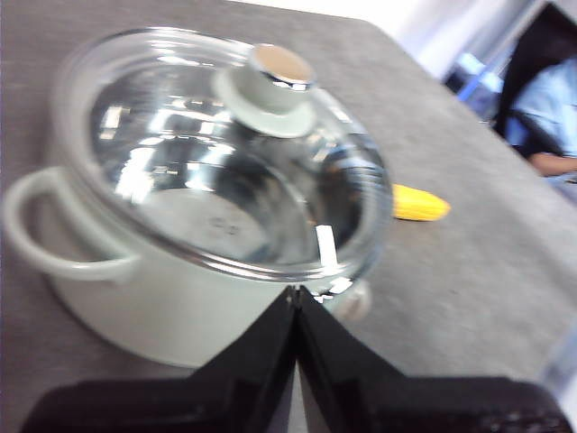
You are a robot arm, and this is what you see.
The axial distance from the jaws to the pot near <153, 308> is 0.085 m.
Centering the tool tip on the corn near <417, 203> calls for a sideways translation of 0.160 m to the right.
Lining the jaws up with the pot near <153, 308> requires a translation of 0.080 m to the left and 0.058 m down.
The range from the camera to the lid near <215, 153> is 0.382 m.
In the left-right direction, the lid near <215, 153> is displaced from the claw by 0.074 m to the left.
